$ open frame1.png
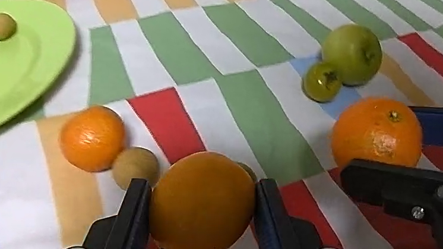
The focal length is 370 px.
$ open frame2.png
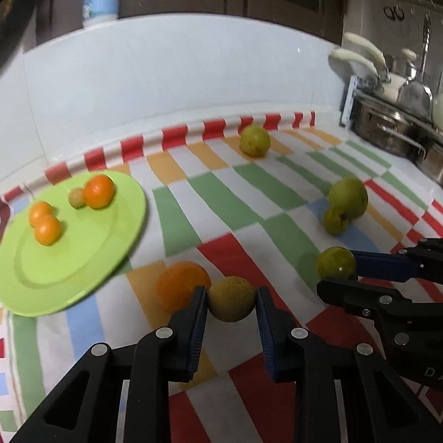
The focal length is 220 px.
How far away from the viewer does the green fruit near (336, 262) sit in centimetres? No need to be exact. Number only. 13
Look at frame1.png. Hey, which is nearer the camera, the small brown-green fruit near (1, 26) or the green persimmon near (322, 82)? green persimmon
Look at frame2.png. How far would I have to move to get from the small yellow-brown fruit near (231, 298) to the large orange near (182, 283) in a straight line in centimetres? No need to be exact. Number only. 4
